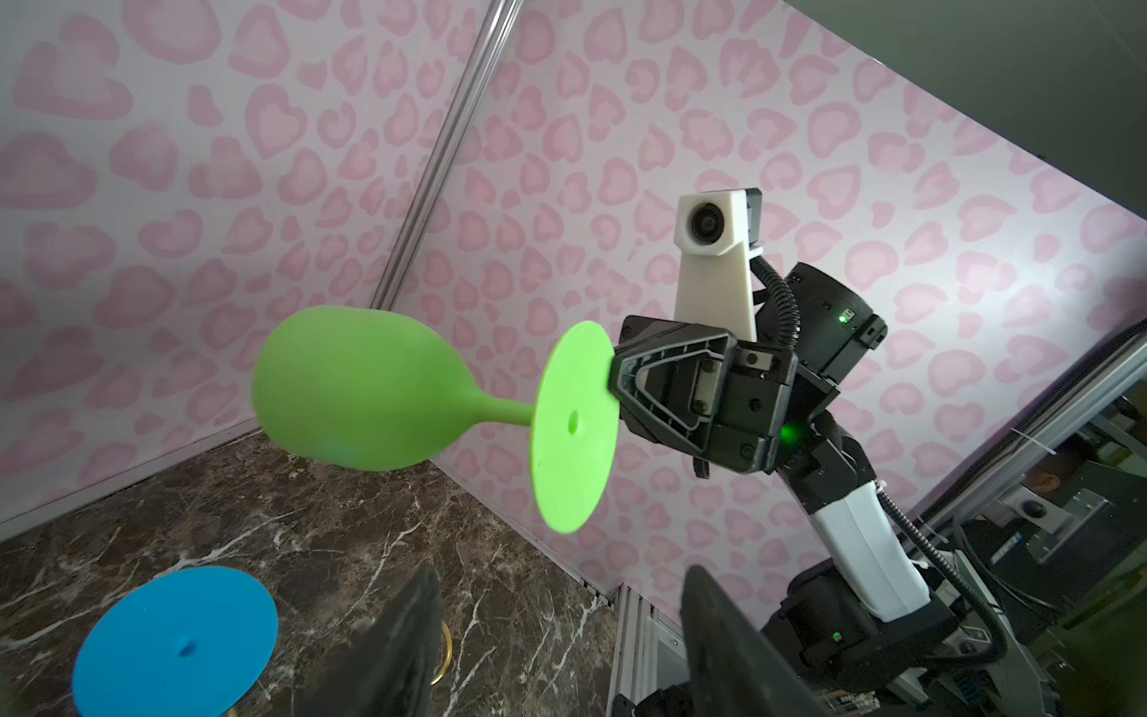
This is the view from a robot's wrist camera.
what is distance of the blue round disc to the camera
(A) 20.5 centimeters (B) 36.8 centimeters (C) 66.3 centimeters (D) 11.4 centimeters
A
